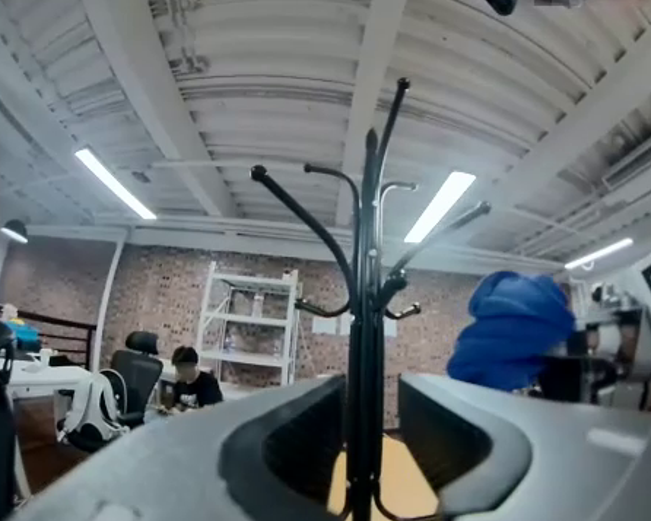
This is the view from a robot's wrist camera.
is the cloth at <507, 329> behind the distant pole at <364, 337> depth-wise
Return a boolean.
false
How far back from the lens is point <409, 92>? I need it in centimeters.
120.2 cm
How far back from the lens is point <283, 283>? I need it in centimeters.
215.5 cm
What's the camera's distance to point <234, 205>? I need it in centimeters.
272.5 cm
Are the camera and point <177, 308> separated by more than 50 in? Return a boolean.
true
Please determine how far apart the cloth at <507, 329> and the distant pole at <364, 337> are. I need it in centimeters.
17.7 cm
